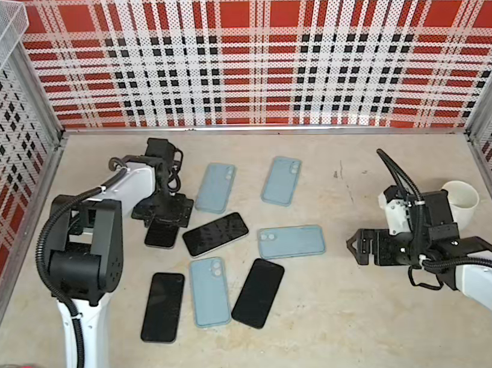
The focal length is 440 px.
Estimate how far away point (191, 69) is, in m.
1.137
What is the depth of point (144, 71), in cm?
113.7
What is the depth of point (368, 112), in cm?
126.0
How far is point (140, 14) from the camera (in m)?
1.002
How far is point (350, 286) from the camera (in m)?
0.946
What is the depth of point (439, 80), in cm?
116.1
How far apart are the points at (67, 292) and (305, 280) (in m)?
0.518
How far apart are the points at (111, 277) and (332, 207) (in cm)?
62.1
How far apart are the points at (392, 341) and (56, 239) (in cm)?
65.4
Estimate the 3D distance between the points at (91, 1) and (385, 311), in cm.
91.6
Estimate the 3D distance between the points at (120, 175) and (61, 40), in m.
0.536
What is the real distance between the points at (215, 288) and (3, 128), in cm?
61.8
